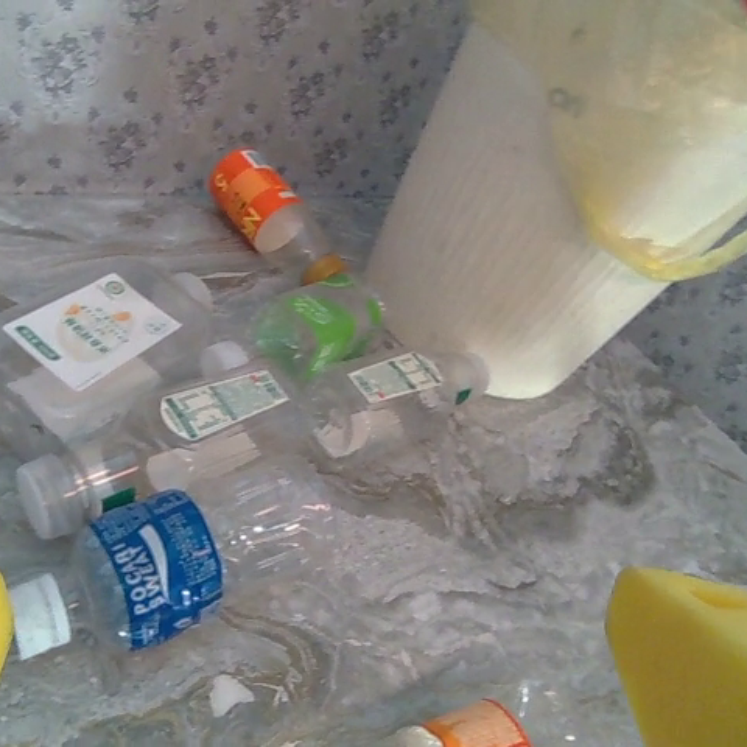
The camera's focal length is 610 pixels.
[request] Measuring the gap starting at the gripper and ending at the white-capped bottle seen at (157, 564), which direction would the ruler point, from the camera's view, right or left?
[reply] left
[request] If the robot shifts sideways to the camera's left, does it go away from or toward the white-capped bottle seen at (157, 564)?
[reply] toward
